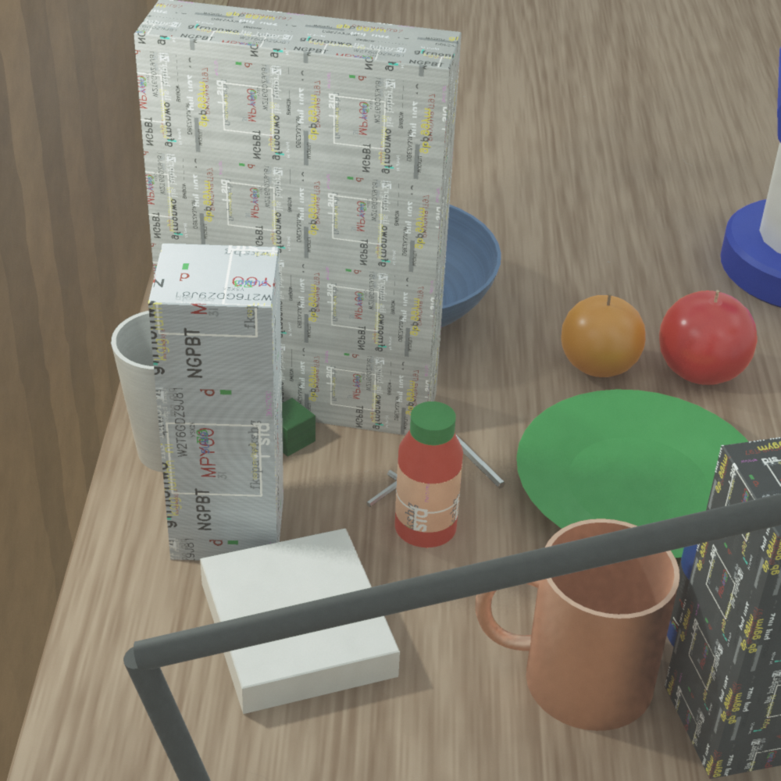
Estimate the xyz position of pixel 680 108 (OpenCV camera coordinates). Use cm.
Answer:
(30.3, -29.4, 152.3)

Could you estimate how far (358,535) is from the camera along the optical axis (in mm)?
1018

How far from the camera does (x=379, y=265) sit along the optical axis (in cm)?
101.0

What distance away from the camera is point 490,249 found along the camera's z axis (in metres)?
1.22

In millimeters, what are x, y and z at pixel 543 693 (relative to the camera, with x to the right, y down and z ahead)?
(94, 187, 898)

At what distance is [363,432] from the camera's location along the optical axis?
43.46 inches

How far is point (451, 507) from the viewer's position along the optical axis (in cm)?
99.6

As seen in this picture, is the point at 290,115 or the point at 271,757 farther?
the point at 290,115

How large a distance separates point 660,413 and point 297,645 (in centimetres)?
36.4

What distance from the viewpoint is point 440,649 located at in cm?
94.0

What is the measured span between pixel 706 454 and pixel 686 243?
30.2 cm

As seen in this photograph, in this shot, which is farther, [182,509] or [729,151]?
[729,151]

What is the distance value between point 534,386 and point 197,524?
318mm

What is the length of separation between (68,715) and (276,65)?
0.43m

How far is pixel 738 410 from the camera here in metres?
1.14

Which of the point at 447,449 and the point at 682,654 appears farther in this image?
the point at 447,449

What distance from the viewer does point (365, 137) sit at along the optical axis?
3.113 ft

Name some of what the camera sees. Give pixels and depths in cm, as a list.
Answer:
- mug (591, 647): 84.8 cm
